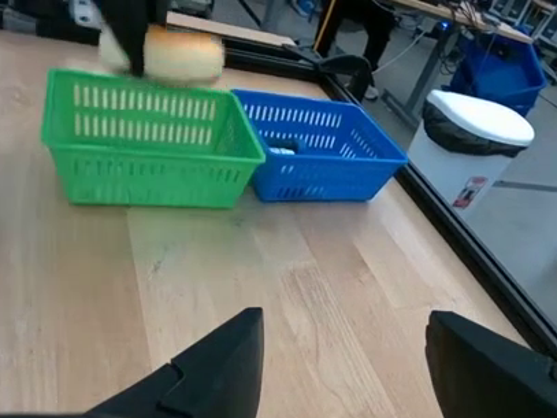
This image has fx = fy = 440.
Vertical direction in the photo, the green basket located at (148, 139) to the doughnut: up.
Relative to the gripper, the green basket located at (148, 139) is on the left.
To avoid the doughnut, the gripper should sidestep right.
